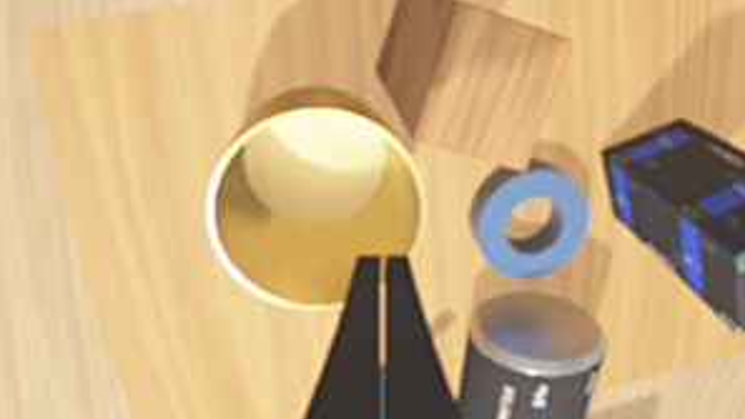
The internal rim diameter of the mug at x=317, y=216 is 3.2 inches.
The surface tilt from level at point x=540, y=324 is 90°.
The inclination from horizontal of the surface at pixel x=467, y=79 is 0°.
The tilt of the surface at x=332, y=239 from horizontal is 81°.
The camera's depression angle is 66°.
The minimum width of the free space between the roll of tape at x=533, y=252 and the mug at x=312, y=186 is 1.8 inches.
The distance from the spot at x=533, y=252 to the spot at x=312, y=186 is 4.7 inches.
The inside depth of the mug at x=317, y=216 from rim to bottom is 2.7 inches.
